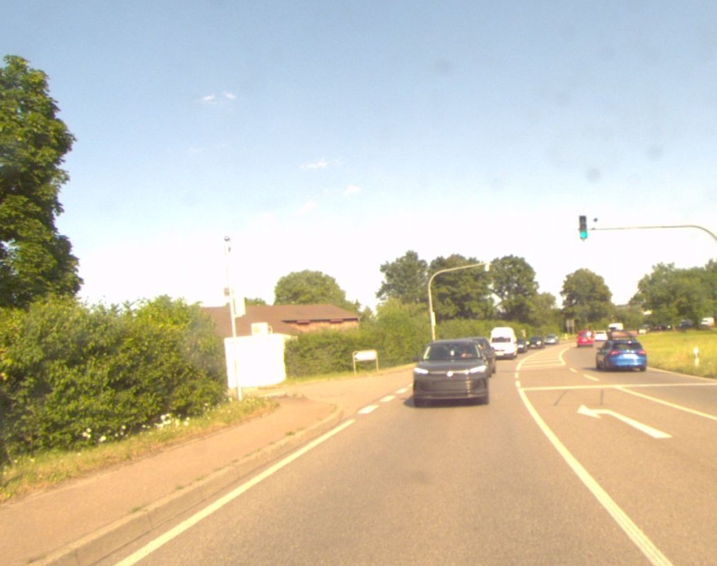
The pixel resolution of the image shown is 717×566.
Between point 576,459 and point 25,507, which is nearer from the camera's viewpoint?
point 25,507

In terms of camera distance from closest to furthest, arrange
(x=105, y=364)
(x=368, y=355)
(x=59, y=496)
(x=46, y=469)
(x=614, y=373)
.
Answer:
(x=59, y=496)
(x=46, y=469)
(x=105, y=364)
(x=614, y=373)
(x=368, y=355)

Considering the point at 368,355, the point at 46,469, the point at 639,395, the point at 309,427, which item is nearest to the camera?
the point at 46,469

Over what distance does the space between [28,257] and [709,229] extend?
66.9ft

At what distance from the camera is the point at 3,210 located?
1466 centimetres

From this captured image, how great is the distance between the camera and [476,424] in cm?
1190

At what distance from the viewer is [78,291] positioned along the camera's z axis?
17.0 metres

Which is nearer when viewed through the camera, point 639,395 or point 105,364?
point 105,364

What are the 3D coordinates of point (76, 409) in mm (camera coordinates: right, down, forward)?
(-3870, 1847, 9485)

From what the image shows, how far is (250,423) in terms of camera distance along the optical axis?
12.6 m

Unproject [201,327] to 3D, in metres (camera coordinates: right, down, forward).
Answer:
(-3.55, 1.14, 15.62)

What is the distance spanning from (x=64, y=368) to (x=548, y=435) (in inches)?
291

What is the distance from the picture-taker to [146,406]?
436 inches

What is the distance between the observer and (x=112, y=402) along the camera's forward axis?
1030 cm

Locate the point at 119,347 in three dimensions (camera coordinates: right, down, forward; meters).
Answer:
(-3.80, 1.13, 11.03)

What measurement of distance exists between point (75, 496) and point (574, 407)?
10368 mm

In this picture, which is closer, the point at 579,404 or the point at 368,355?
the point at 579,404

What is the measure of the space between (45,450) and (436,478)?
517 cm

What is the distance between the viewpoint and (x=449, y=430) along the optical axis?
1132 cm

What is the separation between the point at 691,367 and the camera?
23466 mm

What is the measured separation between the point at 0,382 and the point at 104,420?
1672 millimetres

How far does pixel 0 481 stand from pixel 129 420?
2.37 m

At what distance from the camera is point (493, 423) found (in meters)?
11.8
